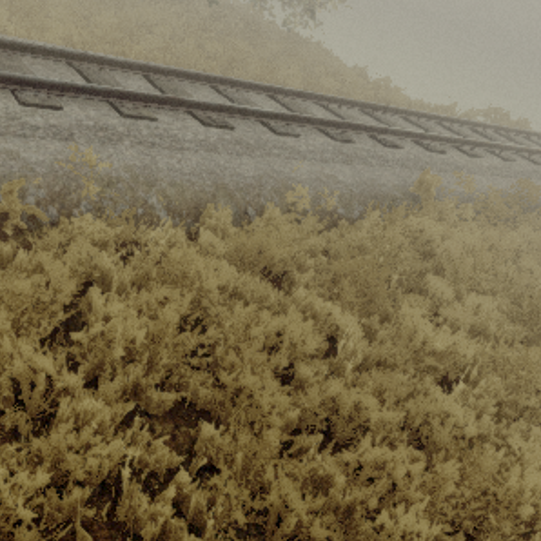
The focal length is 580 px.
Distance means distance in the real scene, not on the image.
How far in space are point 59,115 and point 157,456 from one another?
192 inches

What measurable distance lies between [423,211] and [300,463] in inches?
230

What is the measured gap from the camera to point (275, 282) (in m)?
6.97

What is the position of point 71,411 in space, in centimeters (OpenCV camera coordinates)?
(-133, 94, 367)

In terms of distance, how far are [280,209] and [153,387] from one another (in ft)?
14.1

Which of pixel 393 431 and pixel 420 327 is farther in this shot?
pixel 420 327

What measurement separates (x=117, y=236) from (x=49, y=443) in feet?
9.60

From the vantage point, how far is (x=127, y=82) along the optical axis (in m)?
9.27

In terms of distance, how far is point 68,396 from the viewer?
11.9 feet

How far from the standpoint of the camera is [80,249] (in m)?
5.33

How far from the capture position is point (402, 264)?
8.08m

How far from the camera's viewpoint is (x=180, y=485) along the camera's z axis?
148 inches

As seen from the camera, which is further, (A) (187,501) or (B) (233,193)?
(B) (233,193)

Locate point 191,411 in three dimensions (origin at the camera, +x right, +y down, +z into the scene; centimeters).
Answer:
(-65, 115, 459)

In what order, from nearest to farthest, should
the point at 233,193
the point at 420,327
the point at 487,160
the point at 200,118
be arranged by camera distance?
the point at 420,327
the point at 233,193
the point at 200,118
the point at 487,160

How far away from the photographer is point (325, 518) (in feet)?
13.0

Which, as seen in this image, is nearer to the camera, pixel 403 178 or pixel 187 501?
pixel 187 501

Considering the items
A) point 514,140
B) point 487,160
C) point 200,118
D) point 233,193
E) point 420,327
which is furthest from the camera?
point 514,140

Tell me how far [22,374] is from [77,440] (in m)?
0.58

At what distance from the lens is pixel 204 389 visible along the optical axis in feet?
15.0

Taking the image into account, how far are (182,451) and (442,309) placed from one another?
13.3 ft
